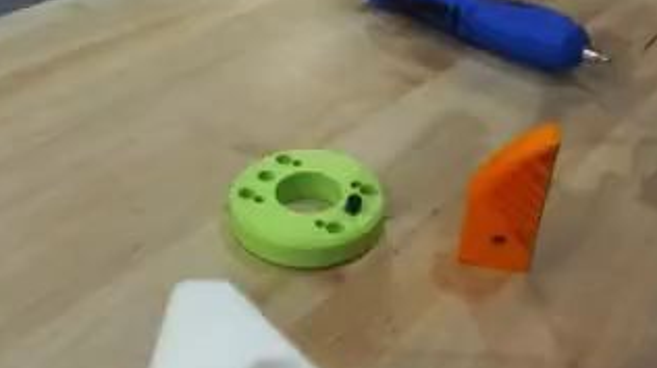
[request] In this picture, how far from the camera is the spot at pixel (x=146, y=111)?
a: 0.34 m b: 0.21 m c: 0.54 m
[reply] c
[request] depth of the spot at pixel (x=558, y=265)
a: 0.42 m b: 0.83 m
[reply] a
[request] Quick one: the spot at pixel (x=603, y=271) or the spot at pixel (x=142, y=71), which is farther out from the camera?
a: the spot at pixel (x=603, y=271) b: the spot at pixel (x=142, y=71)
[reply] b
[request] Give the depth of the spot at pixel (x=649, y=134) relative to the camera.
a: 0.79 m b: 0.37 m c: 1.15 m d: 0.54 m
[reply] d
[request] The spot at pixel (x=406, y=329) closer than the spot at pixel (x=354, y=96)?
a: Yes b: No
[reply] a
